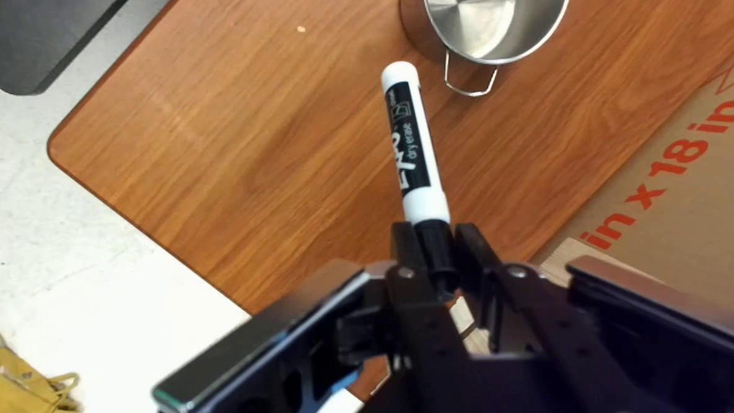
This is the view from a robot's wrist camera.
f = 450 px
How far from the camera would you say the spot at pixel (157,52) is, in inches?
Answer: Its depth is about 12.1 inches.
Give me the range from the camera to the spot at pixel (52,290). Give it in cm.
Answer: The spot at pixel (52,290) sits about 104.9 centimetres away.
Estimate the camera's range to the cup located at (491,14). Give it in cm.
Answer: Somewhere near 33.6 centimetres.
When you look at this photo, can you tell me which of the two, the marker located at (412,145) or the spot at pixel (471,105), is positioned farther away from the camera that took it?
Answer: The farther one is the spot at pixel (471,105).
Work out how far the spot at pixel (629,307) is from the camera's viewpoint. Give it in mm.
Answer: The spot at pixel (629,307) sits about 113 millimetres away.
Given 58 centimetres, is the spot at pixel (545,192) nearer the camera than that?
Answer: yes
